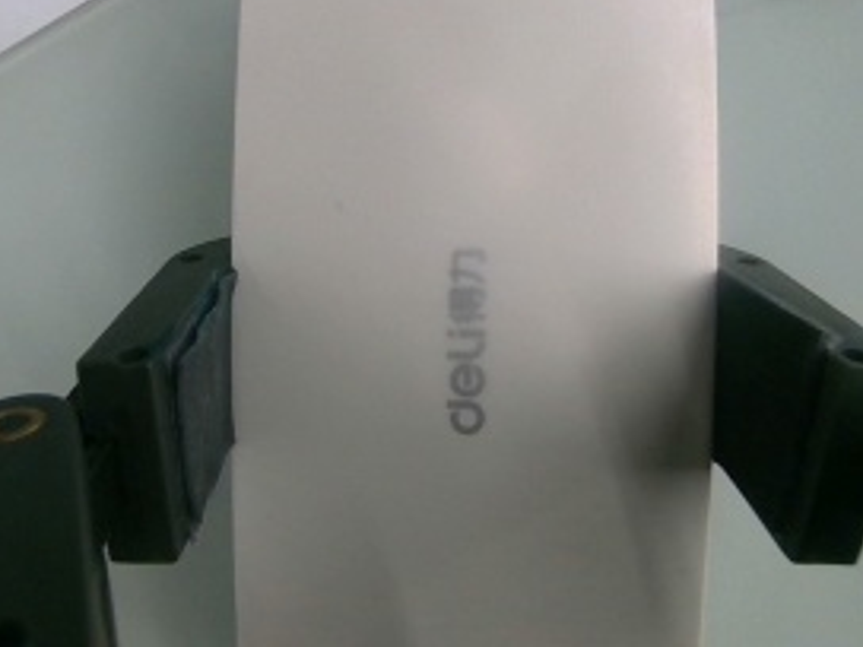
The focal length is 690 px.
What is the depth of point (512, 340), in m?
0.086
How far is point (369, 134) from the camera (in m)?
0.087
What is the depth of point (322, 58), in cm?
8.7
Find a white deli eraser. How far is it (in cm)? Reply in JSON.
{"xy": [477, 188], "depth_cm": 8.6}
